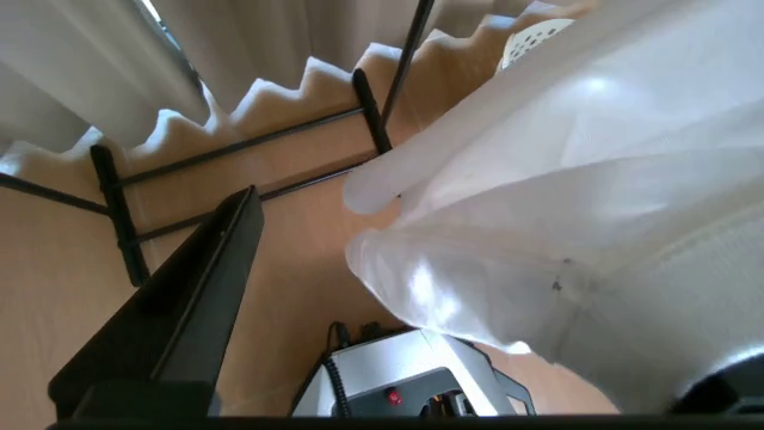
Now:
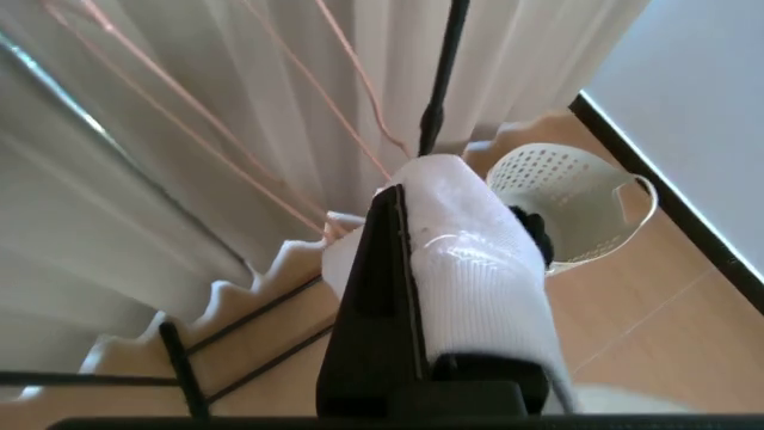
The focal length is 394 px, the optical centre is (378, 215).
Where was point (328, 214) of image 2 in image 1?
[309, 60]
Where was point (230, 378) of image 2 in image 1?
[169, 218]
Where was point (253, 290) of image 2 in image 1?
[208, 129]
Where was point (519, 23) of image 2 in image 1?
out of view
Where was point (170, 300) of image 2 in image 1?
[100, 112]
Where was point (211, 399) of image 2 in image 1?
[144, 237]
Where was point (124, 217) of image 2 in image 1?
out of view
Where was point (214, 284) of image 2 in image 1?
[162, 112]
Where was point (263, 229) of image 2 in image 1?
[225, 51]
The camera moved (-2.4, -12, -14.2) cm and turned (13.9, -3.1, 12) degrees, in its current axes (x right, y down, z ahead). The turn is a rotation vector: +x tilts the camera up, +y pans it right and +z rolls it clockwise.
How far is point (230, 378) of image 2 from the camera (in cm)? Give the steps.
Match in image 1: (169, 218)
Lens distortion: small
Corrected for the turn = (169, 218) rotated by (-13.9, 3.1, -12) degrees = (202, 356)
Parallax in x = 202 − 230 = -28 px
Pixels from centre = 202 − 378 = -176 px
Depth = (focal length × move right − pixels from centre × move ahead) / parallax = (394 × (-2.4) − (-176) × (-14.2)) / (-28) = (-945.6 − 2499.2) / (-28) = -3444.8 / (-28) = 123.0 cm
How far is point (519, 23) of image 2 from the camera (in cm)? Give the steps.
Match in image 1: out of view, so can't triangulate
Estimated depth ≈ 94.4 cm
